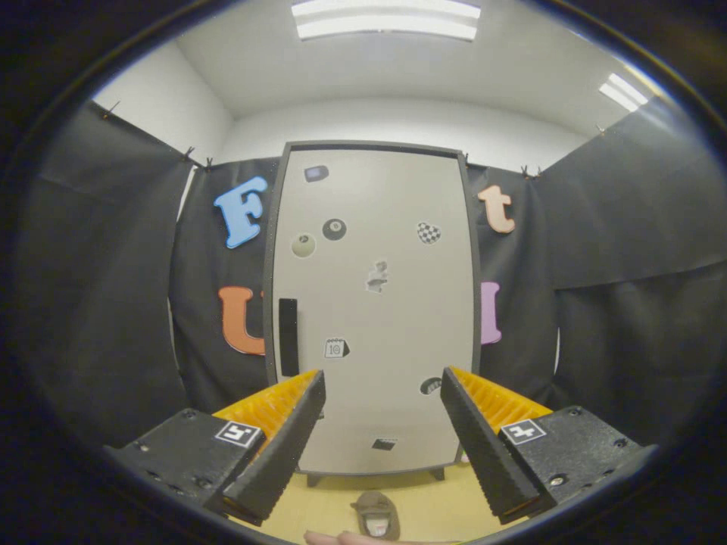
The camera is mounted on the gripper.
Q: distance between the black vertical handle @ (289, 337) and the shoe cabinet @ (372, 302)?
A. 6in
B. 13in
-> A
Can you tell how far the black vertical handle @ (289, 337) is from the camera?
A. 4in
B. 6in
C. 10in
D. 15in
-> D
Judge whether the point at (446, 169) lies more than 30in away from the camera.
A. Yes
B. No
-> B
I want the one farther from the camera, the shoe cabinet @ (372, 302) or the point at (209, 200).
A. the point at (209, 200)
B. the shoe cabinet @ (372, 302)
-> A
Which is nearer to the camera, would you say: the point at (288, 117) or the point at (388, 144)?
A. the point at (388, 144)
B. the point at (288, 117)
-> A
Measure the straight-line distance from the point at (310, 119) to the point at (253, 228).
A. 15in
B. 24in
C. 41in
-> C
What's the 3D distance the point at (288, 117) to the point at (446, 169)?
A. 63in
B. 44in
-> A
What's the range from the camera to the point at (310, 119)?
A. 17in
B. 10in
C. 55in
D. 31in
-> C
